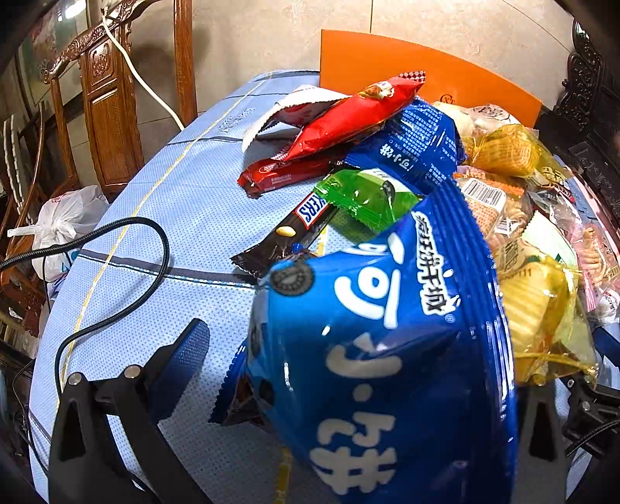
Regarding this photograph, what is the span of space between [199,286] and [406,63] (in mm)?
317

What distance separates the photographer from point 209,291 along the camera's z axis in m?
0.124

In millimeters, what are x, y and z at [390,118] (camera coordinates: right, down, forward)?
(58, -94, 136)

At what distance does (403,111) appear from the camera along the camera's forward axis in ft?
0.477

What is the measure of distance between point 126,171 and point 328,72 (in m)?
0.509

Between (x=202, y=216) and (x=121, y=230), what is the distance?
3.12 inches

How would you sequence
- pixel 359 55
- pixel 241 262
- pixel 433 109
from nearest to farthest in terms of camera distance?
1. pixel 241 262
2. pixel 433 109
3. pixel 359 55

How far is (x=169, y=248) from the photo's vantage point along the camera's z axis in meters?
0.142

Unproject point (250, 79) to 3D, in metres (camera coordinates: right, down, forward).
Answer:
(-0.126, -0.401, 0.426)

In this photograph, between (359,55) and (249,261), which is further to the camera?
(359,55)

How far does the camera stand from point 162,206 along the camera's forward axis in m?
0.167

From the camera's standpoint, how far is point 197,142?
23.0cm

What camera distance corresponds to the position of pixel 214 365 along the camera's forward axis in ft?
0.330

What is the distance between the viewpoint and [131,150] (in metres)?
0.397

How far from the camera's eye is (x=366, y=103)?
131 millimetres

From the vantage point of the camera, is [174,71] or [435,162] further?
[174,71]

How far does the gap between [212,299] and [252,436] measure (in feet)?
0.244

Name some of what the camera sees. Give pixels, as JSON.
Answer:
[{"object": "large blue cookie bag", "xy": [387, 330]}]
